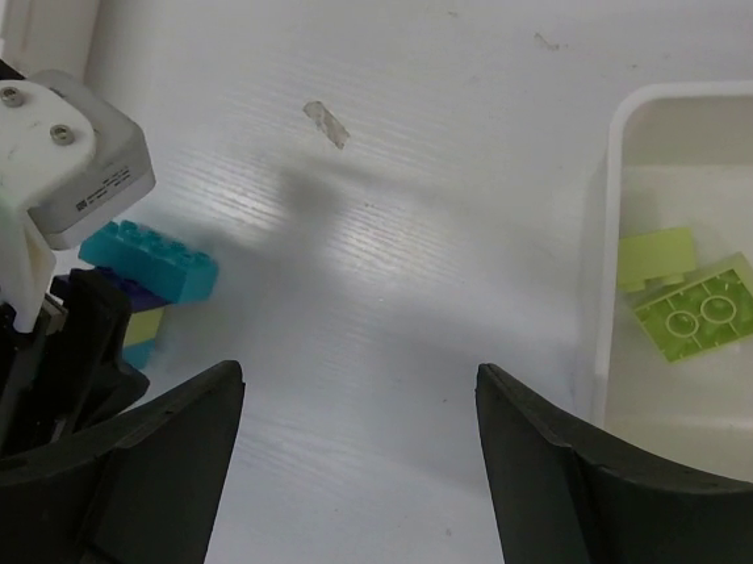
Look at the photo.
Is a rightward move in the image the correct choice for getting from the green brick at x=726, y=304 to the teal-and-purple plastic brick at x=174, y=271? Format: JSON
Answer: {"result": "no"}
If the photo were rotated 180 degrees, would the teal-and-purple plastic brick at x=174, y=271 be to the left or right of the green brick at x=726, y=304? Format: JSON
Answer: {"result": "right"}
